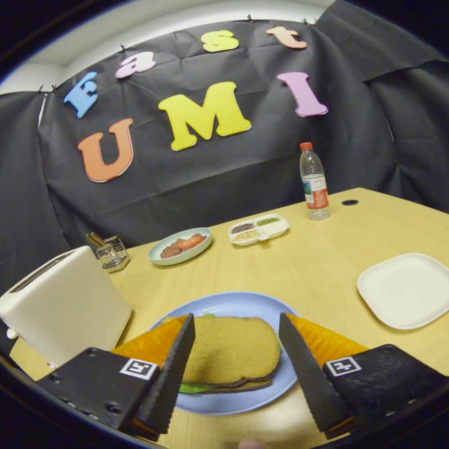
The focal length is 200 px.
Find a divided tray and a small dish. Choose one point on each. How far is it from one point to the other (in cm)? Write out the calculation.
Divided tray: pixel (259, 229), depth ~ 54.3 cm
Small dish: pixel (180, 246), depth ~ 56.7 cm
Offset across the image ~ 23.3 cm
Depth offset = 56.7 - 54.3 = 2.4 cm
Distance = sqrt(offset across the image**2 + depth offset**2) = sqrt(23.3**2 + 2.4**2) = 23.4 cm
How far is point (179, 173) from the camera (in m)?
0.794
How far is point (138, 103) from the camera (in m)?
0.670
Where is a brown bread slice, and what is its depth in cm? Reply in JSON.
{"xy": [229, 349], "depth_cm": 15.5}
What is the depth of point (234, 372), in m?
0.127
